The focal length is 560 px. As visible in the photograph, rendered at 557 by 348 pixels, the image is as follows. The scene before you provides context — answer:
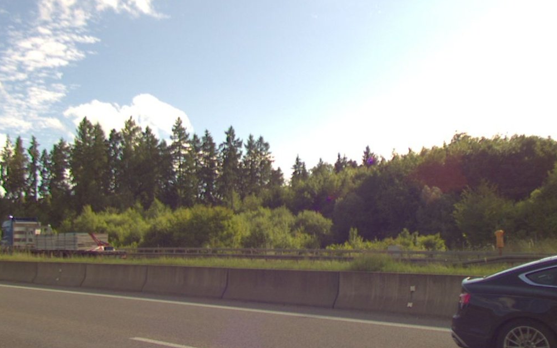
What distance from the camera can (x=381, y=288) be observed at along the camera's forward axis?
37.1 ft

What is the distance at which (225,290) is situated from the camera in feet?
46.5

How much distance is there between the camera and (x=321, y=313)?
448 inches

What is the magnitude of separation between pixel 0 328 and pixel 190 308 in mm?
4068

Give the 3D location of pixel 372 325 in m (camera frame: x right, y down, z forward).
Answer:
(1.67, 2.60, 9.64)

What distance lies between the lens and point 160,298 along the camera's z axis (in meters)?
14.9

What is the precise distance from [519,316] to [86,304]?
10964 millimetres

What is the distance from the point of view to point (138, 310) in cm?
1238

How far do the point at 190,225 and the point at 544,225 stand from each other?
96.1ft

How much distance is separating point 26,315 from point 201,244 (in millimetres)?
38155

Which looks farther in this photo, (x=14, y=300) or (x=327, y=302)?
(x=14, y=300)

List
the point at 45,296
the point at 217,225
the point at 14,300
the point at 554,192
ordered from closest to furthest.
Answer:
the point at 14,300 → the point at 45,296 → the point at 554,192 → the point at 217,225

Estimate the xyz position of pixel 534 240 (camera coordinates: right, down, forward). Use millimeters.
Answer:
(16686, 4243, 36113)

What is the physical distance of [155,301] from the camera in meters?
14.2

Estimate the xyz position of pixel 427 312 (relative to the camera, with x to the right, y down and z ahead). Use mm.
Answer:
(1764, 1592, 6478)

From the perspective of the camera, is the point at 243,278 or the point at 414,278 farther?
the point at 243,278

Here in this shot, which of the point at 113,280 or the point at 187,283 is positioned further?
the point at 113,280

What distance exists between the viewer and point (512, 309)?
19.1 ft

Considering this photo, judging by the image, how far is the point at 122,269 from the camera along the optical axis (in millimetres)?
17389

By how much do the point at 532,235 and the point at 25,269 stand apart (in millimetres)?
32919

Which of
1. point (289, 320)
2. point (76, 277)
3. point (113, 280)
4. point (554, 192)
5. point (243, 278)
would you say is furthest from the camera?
point (554, 192)

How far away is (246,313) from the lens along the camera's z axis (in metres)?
11.5

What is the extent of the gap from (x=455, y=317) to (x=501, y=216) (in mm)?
40354
